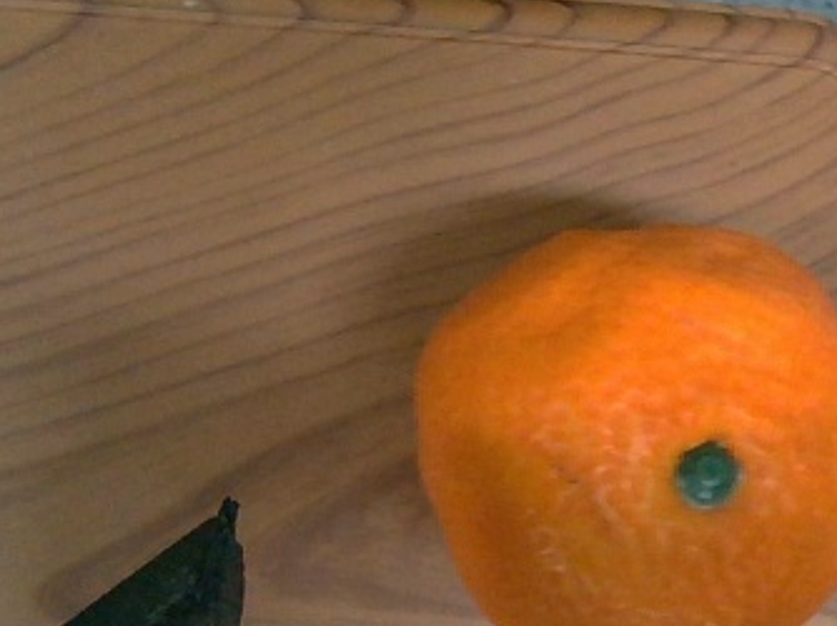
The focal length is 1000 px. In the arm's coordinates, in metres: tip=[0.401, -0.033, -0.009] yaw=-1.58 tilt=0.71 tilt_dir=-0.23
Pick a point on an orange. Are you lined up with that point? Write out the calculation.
Orange: pixel (647, 451)
Spot straight below the gripper: (595, 556)
Gap right in the image ≈ 0.006 m
Gap up in the image ≈ 0.013 m
Image right, in the arm's axes = (cos(yaw), sin(yaw)) = (cos(-1.58), sin(-1.58)) = (-0.009, -1.000)
Image up, in the arm's axes = (-sin(yaw), cos(yaw)) = (1.000, -0.009)
Move = gap right × image right + gap up × image up = 0.006 × (-0.009, -1.000) + 0.013 × (1.000, -0.009) = (0.013, -0.006) m
New position = tip + move = (0.401, -0.033) + (0.013, -0.006) = (0.414, -0.039) m
Distance to move = √(0.013² + (-0.006)²) = 0.014 m
Lined up (within 0.02 m)? 0.014 < 0.02, so yes
